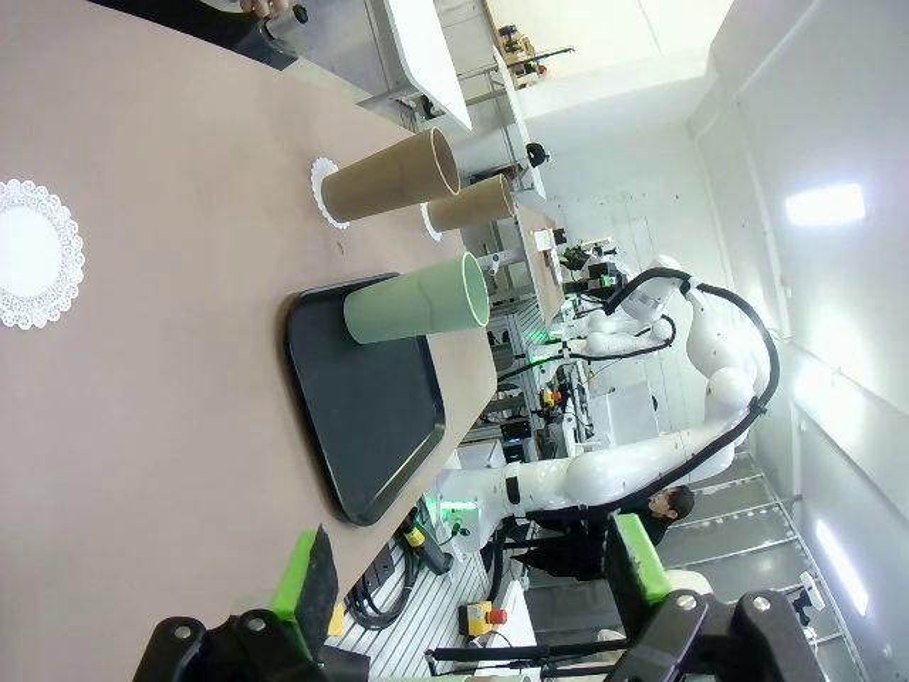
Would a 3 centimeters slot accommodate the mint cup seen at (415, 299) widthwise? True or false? False
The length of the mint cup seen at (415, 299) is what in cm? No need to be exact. 17
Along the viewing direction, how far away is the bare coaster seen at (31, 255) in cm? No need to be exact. 24
